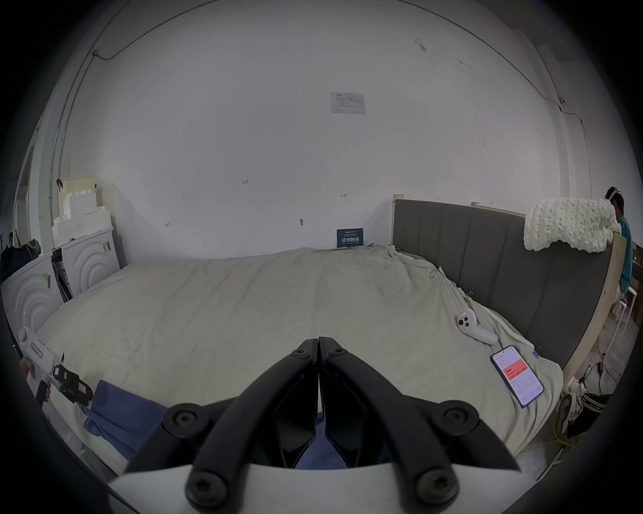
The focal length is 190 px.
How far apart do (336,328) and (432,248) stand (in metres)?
0.557

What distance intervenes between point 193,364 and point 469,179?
196.6cm

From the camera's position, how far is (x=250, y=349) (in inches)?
15.83

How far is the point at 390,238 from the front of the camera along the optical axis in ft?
4.167

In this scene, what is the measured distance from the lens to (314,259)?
0.980m

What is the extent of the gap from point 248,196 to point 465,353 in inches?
49.49

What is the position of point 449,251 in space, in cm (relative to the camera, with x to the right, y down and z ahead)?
(48.4, -2.4, 62.0)

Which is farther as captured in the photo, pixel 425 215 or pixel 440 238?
pixel 425 215

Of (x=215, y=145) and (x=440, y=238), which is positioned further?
(x=215, y=145)

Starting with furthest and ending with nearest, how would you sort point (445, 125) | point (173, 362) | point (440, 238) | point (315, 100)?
point (445, 125) > point (315, 100) > point (440, 238) > point (173, 362)

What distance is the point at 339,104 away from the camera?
96.0cm

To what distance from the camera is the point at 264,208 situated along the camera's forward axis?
1.127 m

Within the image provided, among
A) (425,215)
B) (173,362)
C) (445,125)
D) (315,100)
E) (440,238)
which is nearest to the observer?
(173,362)

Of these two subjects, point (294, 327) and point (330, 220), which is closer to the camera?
point (294, 327)

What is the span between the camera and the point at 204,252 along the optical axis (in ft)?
3.793

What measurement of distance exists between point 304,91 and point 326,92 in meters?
0.140

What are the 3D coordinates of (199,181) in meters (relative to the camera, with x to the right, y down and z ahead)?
(-0.802, -0.495, 1.015)

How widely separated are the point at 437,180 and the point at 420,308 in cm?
113.8

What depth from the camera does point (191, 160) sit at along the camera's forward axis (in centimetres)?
95.9

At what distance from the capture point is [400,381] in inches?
11.82

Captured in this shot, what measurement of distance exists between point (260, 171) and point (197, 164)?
45.0 centimetres

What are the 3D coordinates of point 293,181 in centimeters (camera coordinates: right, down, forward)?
(-17.1, -46.5, 109.8)

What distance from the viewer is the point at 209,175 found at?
1.013 metres
